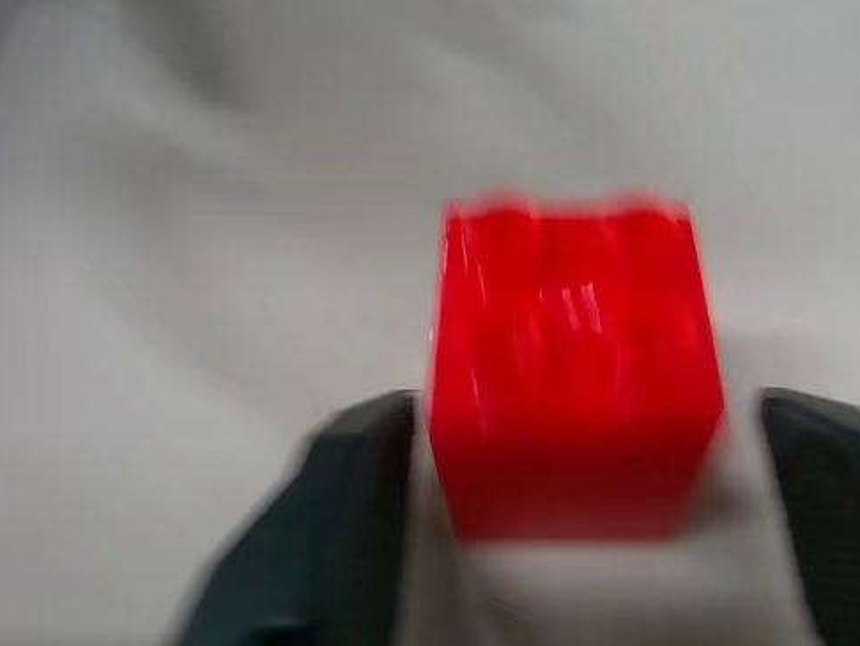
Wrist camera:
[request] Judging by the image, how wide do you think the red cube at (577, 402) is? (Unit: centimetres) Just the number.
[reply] 3.5
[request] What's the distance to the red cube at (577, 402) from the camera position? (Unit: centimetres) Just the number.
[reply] 8.4
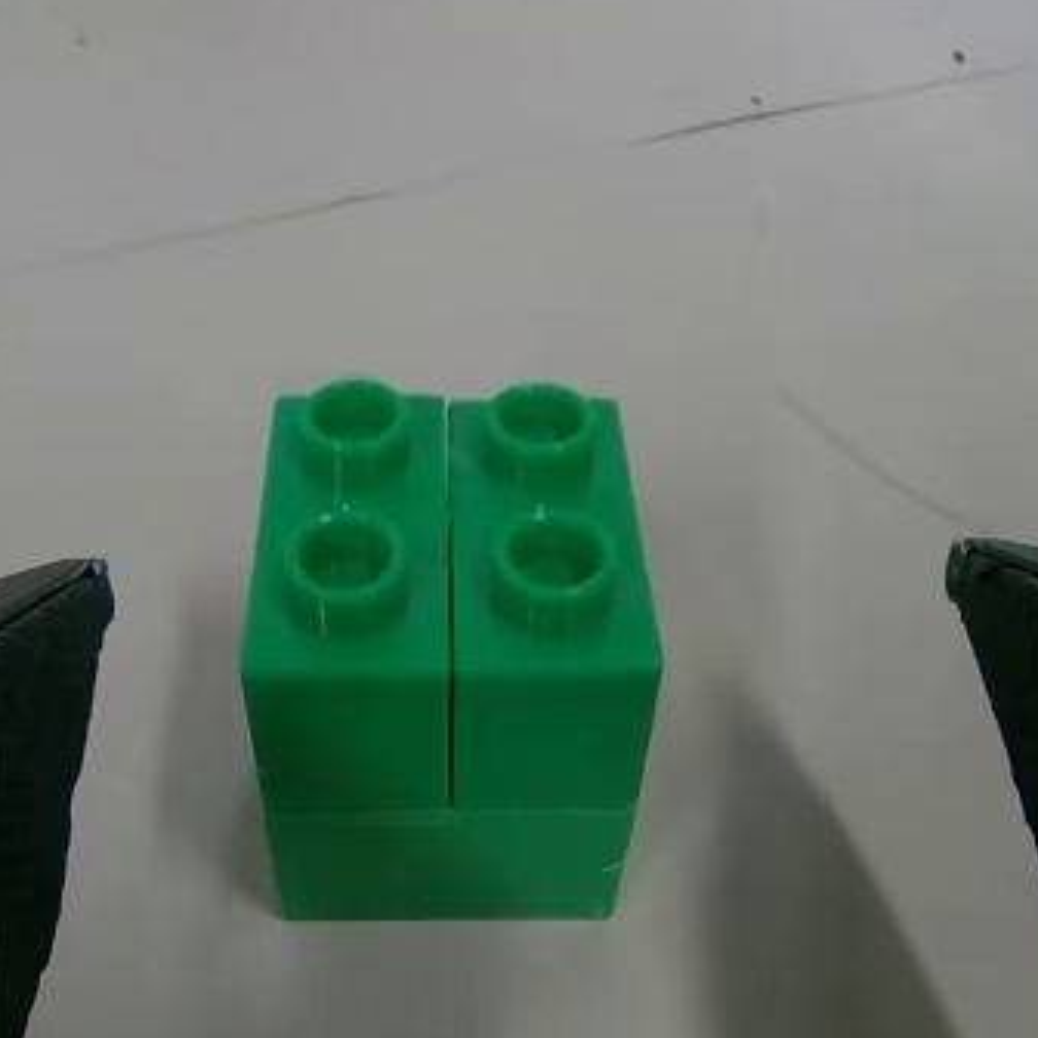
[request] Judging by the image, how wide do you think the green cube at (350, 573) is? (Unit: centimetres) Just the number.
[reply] 1.6
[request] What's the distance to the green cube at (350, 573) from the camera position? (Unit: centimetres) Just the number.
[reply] 10.0
